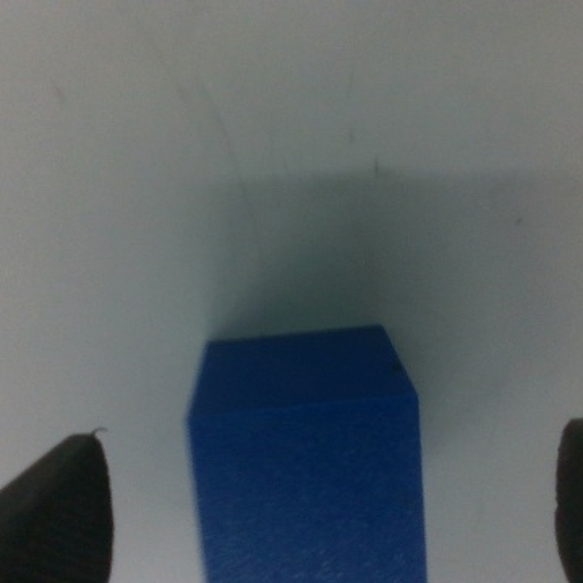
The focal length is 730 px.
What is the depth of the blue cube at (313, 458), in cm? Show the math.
Physical size ≈ 4.6 cm
Edges: (193, 464), (420, 453)
Apparent size = √((420 - 193)² + (464 - 453)²) = 227 px
Distance = focal length · physical size / apparent size = 730 · 4.6 / 227 = 14.8 cm
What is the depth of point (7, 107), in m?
0.178
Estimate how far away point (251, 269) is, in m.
0.192
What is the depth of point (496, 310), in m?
0.198
